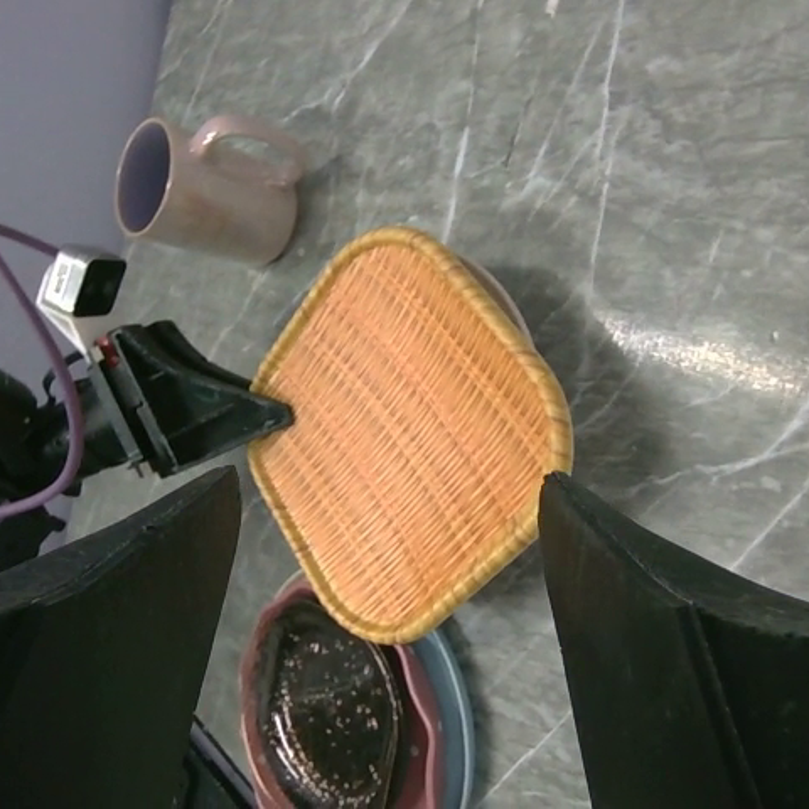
To slide the pink mug toward the centre of the photo, which side of it should you push on, left or right? Left
Sweeping sideways from the photo's centre, which direction gets you to the edge without ever passing the pink mug, left or right? Right
